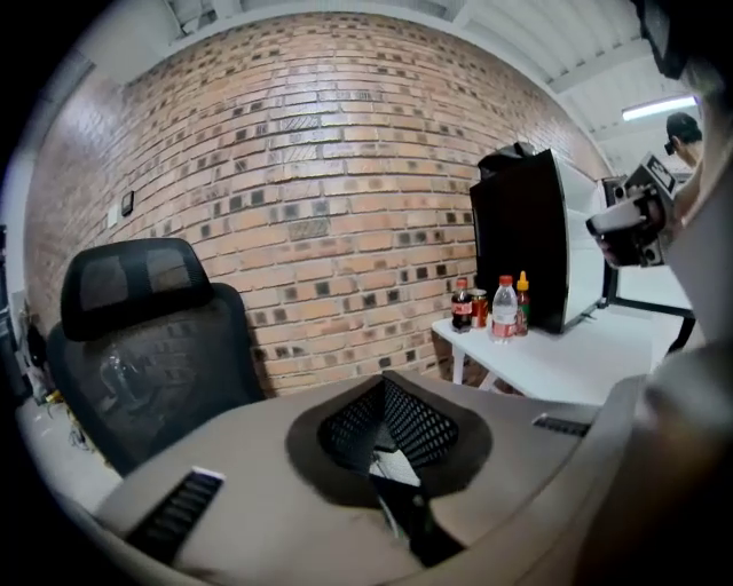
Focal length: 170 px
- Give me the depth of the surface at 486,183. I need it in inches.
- 18.8in
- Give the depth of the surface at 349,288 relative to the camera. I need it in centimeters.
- 51.5cm
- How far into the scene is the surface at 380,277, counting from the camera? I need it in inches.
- 21.0in
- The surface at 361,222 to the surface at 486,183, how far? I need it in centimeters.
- 44.1cm
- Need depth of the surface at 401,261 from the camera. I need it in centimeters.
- 54.2cm
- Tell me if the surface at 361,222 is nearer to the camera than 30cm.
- no
